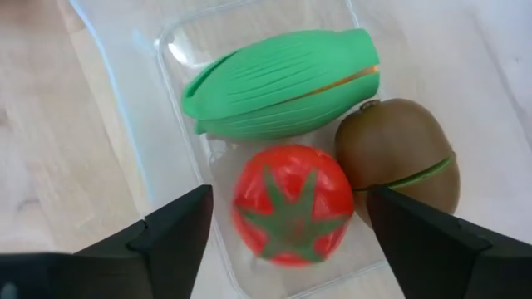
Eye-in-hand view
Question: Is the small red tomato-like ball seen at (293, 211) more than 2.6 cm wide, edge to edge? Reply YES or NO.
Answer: YES

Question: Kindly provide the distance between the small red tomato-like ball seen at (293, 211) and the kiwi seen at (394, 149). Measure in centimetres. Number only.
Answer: 4.8

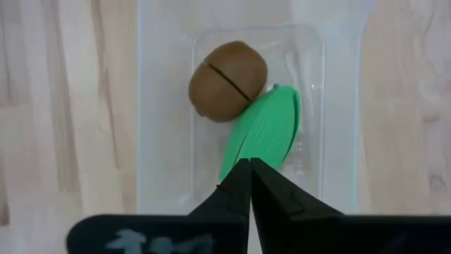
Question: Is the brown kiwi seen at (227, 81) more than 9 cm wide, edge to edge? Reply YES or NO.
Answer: NO

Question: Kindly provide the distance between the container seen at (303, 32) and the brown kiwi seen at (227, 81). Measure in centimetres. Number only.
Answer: 9.5

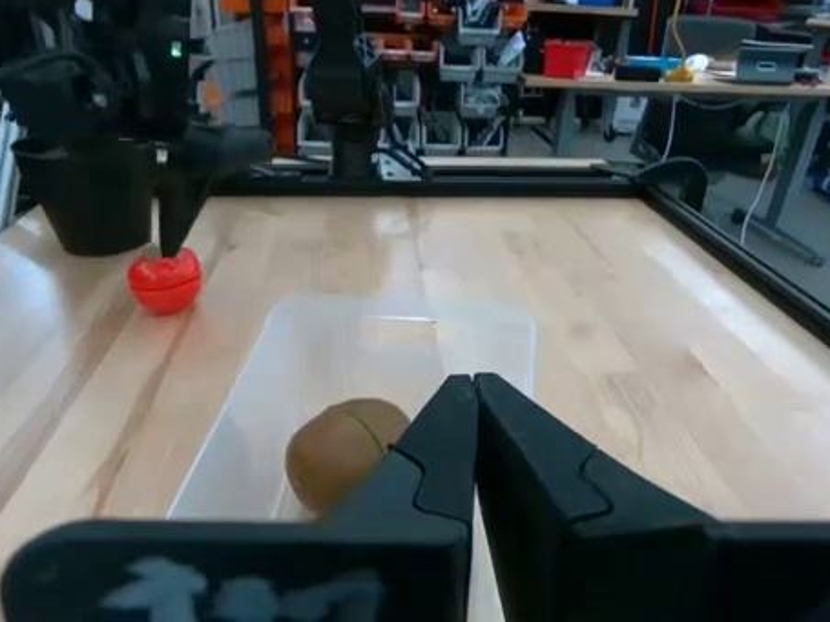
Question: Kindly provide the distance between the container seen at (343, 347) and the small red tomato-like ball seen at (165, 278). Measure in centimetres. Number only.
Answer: 14.5

